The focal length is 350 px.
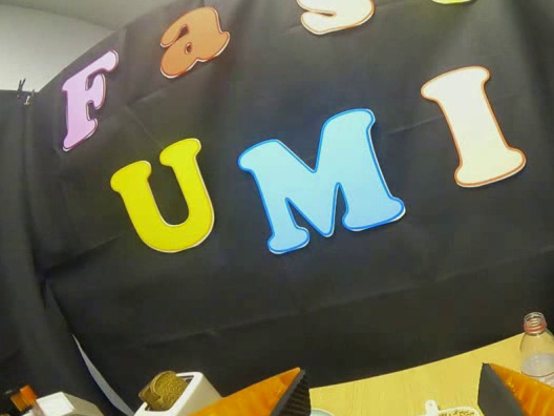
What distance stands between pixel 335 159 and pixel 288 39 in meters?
0.386

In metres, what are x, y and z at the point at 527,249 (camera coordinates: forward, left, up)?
(0.581, -0.537, -0.100)

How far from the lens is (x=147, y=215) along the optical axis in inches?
33.85

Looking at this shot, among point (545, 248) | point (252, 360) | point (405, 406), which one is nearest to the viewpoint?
point (405, 406)

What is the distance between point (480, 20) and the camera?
0.617 m

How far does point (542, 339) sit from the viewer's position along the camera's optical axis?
292 millimetres

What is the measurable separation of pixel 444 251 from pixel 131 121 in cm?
91.0

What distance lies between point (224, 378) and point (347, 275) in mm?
487

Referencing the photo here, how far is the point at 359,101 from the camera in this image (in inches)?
28.05

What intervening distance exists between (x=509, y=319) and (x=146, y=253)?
0.931 meters

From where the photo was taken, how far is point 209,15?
84.1cm

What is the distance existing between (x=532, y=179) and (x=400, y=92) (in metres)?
0.374

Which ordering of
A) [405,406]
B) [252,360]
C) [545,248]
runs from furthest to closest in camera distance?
1. [252,360]
2. [545,248]
3. [405,406]

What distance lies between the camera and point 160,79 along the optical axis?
868 mm

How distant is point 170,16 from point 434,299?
1195 mm

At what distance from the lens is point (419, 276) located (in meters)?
0.667

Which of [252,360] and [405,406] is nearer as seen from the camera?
[405,406]

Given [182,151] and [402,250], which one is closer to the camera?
[402,250]

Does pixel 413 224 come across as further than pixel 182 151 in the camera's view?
No

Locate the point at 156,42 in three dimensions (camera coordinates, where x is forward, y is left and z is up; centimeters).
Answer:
(88.4, 42.0, 56.2)

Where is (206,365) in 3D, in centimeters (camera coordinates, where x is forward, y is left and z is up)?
(82.5, 22.6, -46.6)

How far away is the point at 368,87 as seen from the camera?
2.318ft

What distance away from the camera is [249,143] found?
785 mm
